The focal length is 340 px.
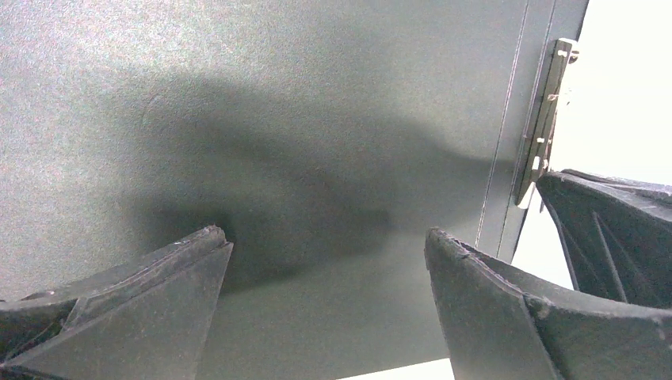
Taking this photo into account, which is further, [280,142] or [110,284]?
[280,142]

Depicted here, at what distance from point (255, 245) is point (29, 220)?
82mm

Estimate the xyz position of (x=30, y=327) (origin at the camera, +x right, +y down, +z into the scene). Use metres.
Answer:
(-0.050, 0.022, 0.056)

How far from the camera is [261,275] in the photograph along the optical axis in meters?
0.158

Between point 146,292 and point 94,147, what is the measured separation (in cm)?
6.6

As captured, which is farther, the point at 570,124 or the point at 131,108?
the point at 570,124

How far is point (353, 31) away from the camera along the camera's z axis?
142 mm

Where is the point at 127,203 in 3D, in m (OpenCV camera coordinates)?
(-0.079, 0.004, 0.131)

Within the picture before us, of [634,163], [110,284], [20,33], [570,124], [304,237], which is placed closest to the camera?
[110,284]

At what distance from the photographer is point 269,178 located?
14.7 cm

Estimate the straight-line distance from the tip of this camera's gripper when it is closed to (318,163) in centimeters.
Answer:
3.1

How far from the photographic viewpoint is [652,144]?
229 mm

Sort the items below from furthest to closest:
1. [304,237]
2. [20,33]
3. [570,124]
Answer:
[570,124], [304,237], [20,33]

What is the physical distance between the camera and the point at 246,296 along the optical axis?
0.159 m

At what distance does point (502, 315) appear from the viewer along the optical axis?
79mm

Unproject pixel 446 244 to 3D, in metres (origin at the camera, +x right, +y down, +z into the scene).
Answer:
(0.040, 0.018, 0.121)

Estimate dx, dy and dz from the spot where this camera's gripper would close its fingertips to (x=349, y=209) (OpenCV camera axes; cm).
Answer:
(1.3, -1.0, 1.5)

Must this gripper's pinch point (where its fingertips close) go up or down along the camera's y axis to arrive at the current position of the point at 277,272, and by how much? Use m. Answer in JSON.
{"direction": "down", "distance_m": 0.020}

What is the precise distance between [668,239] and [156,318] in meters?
0.179

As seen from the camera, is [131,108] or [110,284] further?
[131,108]

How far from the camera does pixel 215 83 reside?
13.0cm

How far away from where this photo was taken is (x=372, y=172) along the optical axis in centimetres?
16.3

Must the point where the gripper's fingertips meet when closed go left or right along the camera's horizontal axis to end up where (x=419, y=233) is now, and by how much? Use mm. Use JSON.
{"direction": "right", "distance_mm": 51}

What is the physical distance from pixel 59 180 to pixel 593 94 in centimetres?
26.4

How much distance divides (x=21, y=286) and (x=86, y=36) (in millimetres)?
94

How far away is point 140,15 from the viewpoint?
0.382 ft

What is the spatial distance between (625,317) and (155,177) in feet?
0.461
